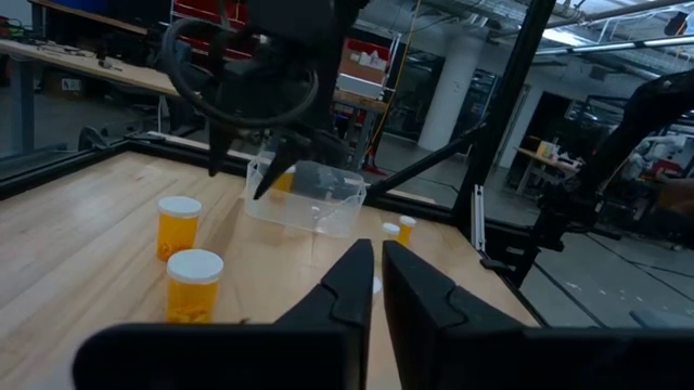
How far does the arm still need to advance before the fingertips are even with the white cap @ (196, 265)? about 16.0 cm
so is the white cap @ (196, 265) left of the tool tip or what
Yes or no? yes
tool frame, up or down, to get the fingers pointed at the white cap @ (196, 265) down
